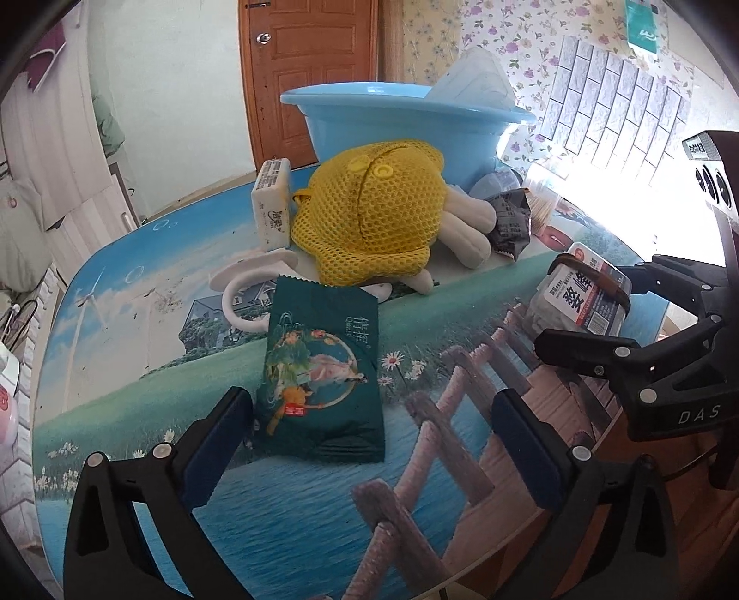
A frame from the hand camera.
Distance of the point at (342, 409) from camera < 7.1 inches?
yes

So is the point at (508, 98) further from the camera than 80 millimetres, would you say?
yes

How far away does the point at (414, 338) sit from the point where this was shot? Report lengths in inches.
Estimated at 5.4 inches.

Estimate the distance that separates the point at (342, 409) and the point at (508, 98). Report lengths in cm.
Around 21.9 centimetres, point to point.

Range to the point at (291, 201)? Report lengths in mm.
Close to 177 millimetres.

